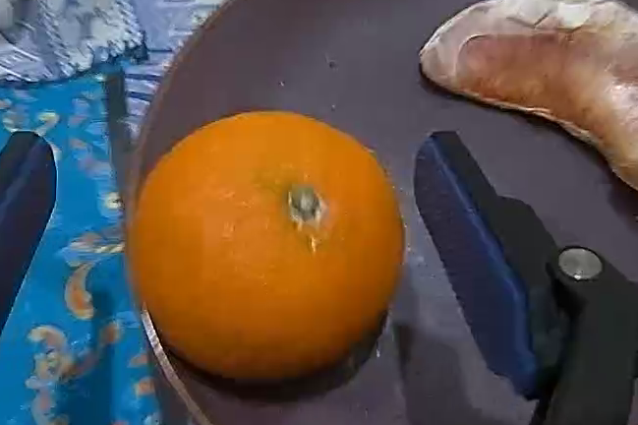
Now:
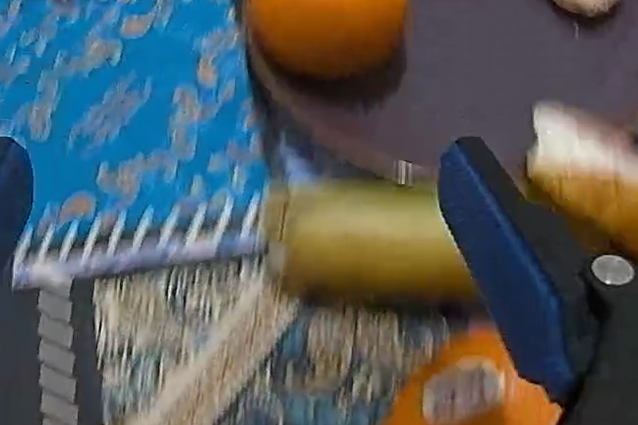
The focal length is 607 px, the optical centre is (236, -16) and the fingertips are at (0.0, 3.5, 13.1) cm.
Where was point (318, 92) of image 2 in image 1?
[239, 394]
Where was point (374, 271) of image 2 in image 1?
out of view
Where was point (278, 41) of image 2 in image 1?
[172, 335]
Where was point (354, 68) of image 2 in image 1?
[297, 370]
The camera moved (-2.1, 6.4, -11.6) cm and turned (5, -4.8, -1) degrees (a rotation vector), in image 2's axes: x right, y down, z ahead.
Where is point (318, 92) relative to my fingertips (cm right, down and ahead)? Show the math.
Match in image 1: (239, 394)
Lens distortion: too large to triangulate
Estimated depth ≈ 23.3 cm
Right of the camera ≈ 3.2 cm
Down from the camera ≈ 4.3 cm
From the fingertips = (right, down, depth) − fingertips = (3.2, 4.3, 23.3) − (0.0, 3.5, 13.1) = (3.2, 0.8, 10.2) cm
Between the fingers? no
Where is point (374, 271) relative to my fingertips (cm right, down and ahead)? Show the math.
Match in image 1: out of view, so can't triangulate
Estimated depth ≈ 16.7 cm
Right of the camera ≈ 4.2 cm
Down from the camera ≈ 8.8 cm
From the fingertips = (right, down, depth) − fingertips = (4.2, 8.8, 16.7) − (0.0, 3.5, 13.1) = (4.2, 5.3, 3.6) cm
Between the fingers? no
